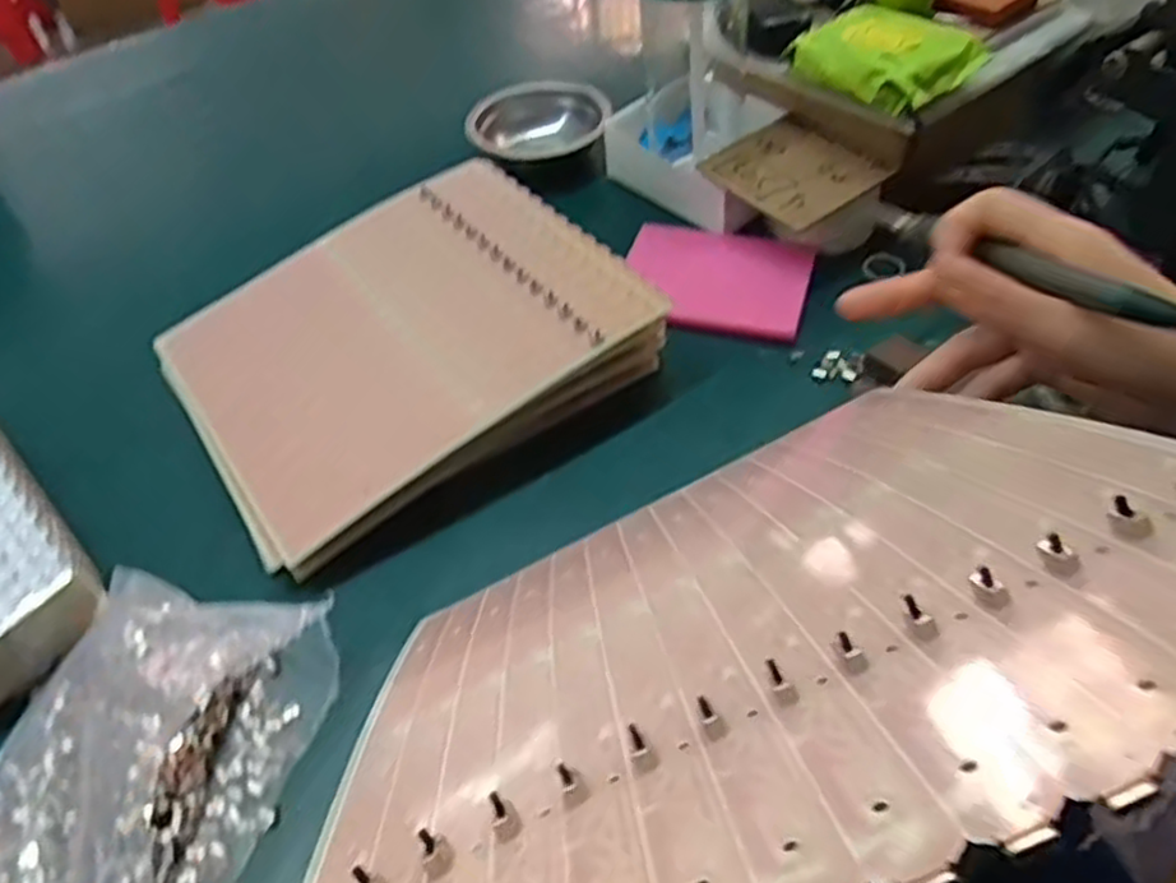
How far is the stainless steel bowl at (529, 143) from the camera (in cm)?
79.2
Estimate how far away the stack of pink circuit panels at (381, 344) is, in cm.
59.7
